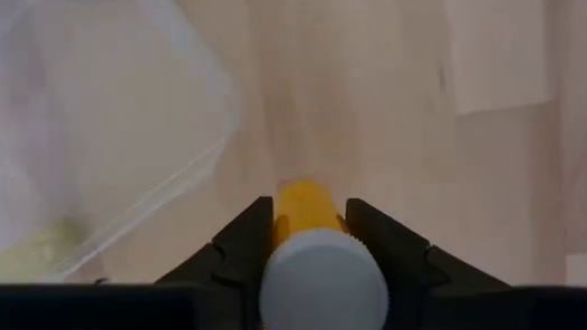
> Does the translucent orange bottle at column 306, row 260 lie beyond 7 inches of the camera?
No
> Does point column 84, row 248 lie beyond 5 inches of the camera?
Yes
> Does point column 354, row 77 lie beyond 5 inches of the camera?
Yes
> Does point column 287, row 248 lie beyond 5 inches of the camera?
No
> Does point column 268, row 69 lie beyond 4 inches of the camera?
Yes
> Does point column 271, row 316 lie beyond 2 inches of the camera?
Yes
